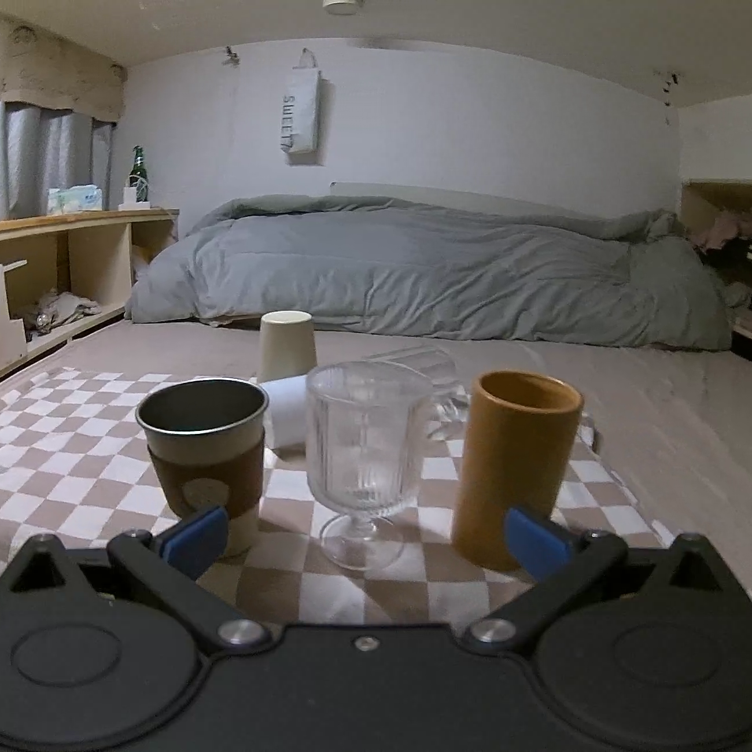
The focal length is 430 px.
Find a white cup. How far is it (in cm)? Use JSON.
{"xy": [286, 332], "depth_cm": 43.5}
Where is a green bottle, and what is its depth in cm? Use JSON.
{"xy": [137, 179], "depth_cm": 120.1}
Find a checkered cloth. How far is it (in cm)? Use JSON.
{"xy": [77, 476], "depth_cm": 32.2}
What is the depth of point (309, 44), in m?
1.102
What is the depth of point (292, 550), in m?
0.275
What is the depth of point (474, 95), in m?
1.169
